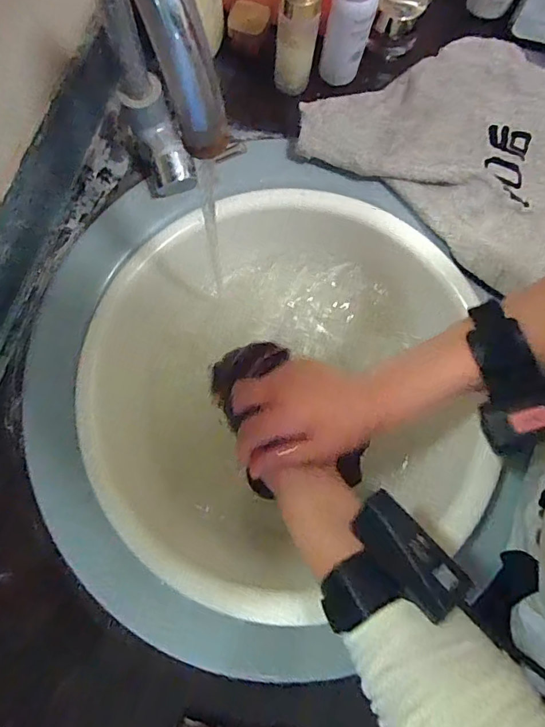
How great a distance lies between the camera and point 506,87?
0.476 m

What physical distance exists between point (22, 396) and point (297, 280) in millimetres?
315

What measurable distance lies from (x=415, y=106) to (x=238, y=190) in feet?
0.680

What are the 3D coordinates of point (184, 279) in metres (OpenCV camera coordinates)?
(-0.102, -0.102, 0.500)

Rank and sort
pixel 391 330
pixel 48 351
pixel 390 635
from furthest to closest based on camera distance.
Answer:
pixel 391 330 > pixel 48 351 > pixel 390 635

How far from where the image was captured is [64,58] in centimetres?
37.1

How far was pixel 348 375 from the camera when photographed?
0.379 metres

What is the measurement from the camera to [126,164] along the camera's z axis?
466 mm

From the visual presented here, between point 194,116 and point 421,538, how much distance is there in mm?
276

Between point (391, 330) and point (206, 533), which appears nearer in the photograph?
point (206, 533)

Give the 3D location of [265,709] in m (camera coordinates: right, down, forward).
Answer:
(-0.010, 0.282, 0.445)

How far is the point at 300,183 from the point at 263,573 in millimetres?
369

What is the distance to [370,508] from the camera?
0.317 meters

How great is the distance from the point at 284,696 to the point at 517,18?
73.4 cm

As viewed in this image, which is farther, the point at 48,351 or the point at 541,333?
the point at 48,351

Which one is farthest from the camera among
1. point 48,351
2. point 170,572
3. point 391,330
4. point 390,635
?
point 391,330

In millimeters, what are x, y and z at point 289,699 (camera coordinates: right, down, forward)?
(10, 276, 448)

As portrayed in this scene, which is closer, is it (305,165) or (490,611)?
(490,611)

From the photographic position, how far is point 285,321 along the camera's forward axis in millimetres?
527

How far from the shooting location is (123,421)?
45.4 cm

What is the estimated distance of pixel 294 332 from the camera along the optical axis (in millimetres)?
525

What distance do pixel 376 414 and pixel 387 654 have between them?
141mm

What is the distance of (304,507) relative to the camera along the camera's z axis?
0.366m
